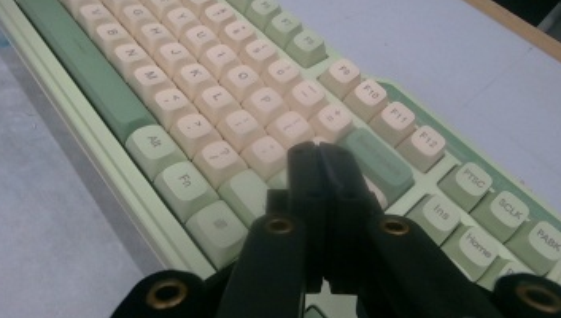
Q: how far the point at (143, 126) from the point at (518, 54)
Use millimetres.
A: 331 mm.
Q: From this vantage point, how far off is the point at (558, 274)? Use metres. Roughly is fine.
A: 0.15 m.
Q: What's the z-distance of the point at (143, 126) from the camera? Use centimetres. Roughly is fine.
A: 15 cm.
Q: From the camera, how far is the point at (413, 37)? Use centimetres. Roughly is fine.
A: 29 cm.
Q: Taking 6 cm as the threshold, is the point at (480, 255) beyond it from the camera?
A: Yes.
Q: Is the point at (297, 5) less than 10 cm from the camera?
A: No.
